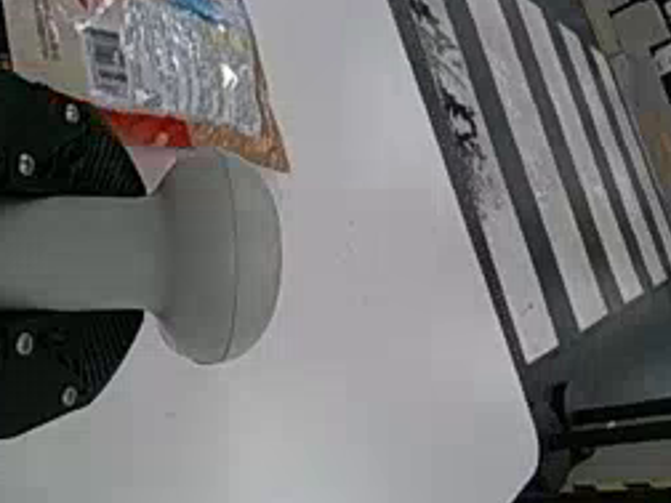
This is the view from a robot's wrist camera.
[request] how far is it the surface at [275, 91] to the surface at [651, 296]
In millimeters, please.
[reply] 4517 millimeters
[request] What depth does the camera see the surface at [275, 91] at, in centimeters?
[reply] 42.1 centimeters
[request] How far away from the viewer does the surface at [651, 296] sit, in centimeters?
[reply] 425.5 centimeters
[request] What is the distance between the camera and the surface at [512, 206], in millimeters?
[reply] 2762 millimeters
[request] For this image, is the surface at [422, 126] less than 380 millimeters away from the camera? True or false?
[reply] false
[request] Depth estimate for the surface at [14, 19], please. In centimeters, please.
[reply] 23.6 centimeters
